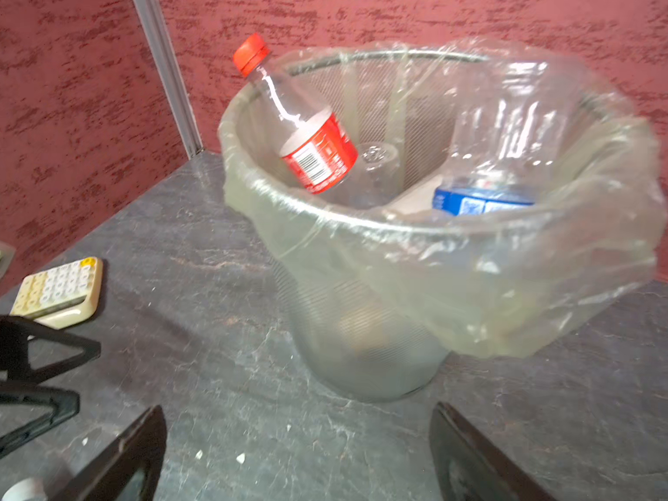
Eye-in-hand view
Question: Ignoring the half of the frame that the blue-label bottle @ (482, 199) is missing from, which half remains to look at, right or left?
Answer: Right.

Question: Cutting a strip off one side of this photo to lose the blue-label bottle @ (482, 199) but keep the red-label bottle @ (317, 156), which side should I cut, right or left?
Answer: Right.

